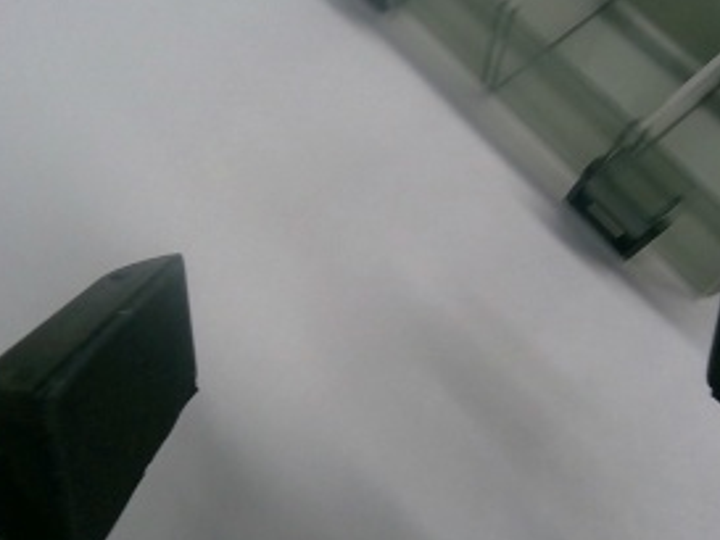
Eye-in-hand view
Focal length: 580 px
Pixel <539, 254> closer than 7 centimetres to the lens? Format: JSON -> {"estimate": false}
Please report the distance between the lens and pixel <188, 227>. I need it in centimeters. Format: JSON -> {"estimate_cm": 18.7}
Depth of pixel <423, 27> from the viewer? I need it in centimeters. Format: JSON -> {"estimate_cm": 19.9}
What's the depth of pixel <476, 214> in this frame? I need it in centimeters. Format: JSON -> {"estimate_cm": 18.1}
